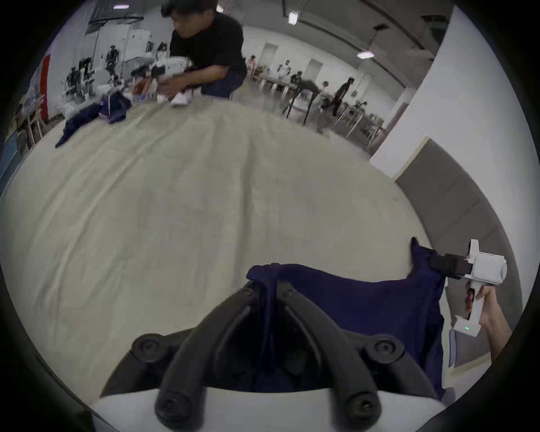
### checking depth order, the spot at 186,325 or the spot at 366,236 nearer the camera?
spot at 186,325

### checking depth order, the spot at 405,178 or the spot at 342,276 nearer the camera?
spot at 342,276

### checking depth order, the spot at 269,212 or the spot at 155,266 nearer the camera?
spot at 155,266

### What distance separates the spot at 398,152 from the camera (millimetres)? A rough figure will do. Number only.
896

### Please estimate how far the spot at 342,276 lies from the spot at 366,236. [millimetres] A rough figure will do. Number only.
146

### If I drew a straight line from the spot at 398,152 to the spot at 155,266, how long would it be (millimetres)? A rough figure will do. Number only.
1440

